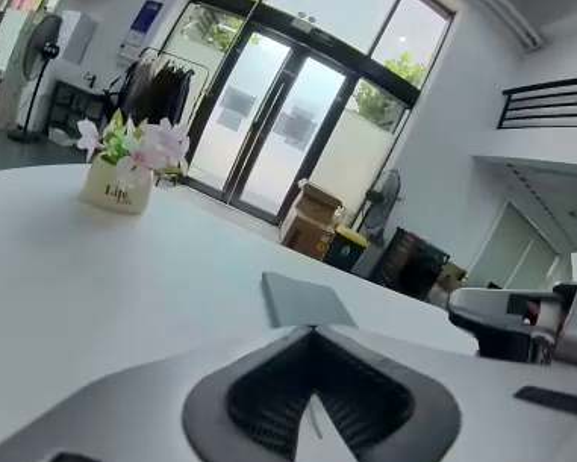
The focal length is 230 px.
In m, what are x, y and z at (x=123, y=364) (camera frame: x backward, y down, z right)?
(-0.166, 0.117, -0.146)

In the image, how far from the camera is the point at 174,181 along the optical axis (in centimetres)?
293.1

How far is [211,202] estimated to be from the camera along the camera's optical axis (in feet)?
9.812

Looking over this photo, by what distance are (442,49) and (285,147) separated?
2.842 metres

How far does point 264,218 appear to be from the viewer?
127.30 inches

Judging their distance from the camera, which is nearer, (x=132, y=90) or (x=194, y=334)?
(x=194, y=334)

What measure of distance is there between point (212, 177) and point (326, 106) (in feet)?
6.005

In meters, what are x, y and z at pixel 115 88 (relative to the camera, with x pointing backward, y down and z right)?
(-2.236, -1.732, -2.211)

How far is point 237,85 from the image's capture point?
2.679m

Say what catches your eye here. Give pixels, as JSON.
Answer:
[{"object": "notebook", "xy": [302, 300]}]

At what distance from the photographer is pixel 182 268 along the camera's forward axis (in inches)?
13.04

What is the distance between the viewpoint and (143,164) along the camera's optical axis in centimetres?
30.5

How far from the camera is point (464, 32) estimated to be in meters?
2.141

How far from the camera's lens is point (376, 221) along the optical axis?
9.065 ft

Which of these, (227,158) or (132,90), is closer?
(132,90)

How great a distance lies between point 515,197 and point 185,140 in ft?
16.405

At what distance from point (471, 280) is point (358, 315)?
4467 mm

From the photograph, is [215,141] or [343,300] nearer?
[343,300]
